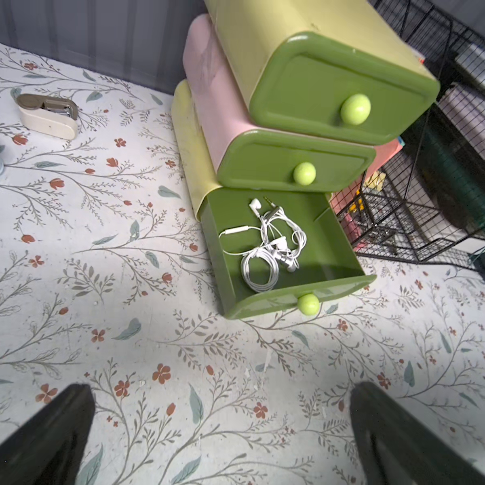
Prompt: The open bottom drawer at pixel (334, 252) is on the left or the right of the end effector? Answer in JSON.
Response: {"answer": "right"}

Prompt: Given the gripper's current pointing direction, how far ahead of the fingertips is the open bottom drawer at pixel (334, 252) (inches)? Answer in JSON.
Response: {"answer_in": 11.0}

